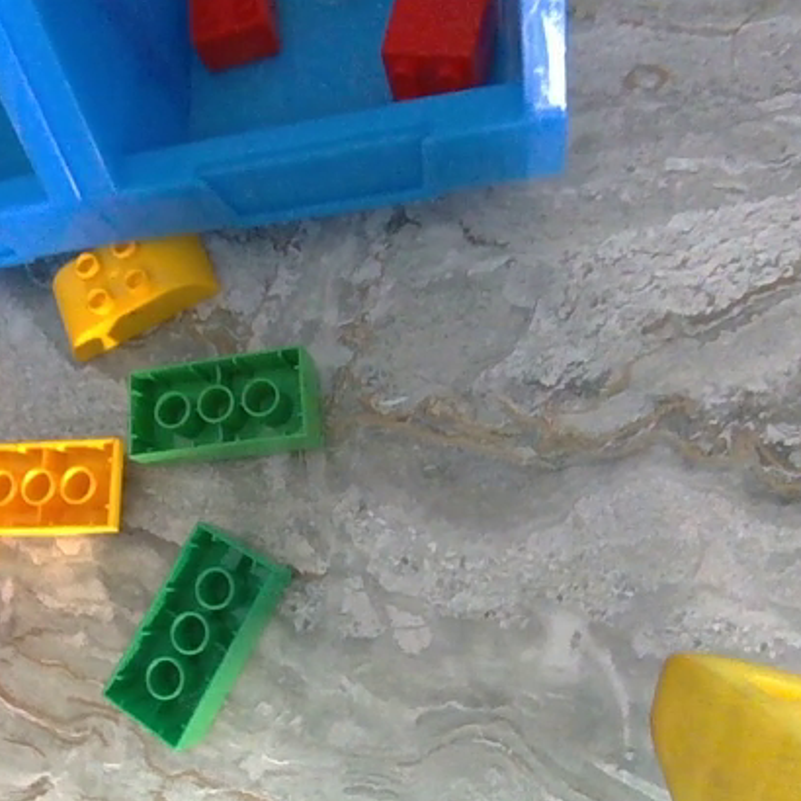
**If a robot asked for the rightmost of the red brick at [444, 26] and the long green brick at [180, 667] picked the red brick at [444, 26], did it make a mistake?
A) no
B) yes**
A

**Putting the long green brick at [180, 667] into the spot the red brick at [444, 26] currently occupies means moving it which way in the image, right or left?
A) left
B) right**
B

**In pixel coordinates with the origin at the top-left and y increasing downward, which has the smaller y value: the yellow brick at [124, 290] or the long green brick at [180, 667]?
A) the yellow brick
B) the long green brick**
A

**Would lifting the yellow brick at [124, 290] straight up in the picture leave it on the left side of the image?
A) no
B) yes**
B

